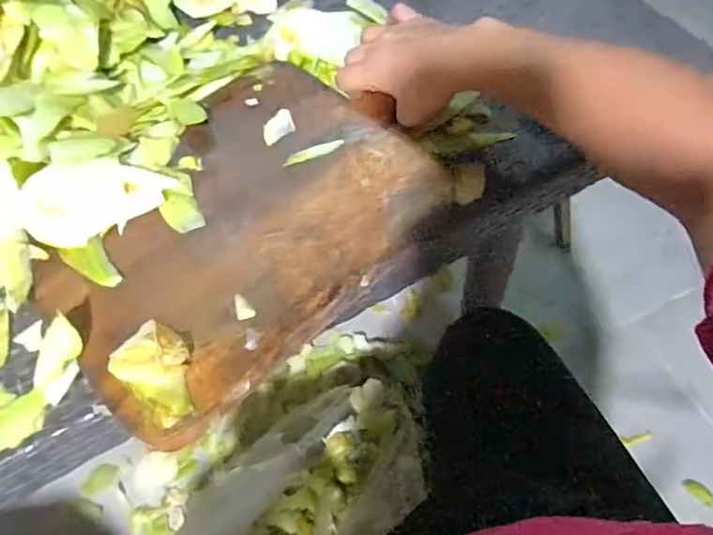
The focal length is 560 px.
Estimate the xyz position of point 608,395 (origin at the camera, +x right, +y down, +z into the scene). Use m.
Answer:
(0.486, 0.247, 1.074)

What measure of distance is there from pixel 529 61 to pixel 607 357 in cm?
86.3

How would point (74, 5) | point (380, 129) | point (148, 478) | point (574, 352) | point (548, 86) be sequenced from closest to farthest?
1. point (548, 86)
2. point (380, 129)
3. point (74, 5)
4. point (148, 478)
5. point (574, 352)

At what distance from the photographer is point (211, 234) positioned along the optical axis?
0.409 meters

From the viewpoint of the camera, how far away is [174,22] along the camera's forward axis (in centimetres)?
58.1

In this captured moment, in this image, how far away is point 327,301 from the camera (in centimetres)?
36.9

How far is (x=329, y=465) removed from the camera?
74.1 cm

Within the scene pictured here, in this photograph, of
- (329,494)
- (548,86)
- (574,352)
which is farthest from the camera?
(574,352)

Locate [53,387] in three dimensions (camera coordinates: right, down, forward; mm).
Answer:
(-199, 78, 364)

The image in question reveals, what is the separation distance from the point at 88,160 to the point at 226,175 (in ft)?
0.350

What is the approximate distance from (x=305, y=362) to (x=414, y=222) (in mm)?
747

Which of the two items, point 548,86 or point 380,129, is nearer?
point 548,86

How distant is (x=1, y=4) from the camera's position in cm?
47.8

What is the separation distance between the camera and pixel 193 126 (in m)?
0.466

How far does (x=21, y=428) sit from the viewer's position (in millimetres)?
358

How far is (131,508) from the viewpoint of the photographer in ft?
3.256

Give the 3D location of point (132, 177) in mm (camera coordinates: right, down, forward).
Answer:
(-171, -68, 424)

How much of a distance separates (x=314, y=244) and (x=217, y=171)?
0.117 meters

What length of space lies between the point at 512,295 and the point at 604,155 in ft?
2.969

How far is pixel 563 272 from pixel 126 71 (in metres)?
0.915

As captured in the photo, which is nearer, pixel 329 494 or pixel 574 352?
pixel 329 494

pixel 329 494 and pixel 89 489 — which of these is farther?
pixel 89 489

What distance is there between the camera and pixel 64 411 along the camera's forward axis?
0.371 m
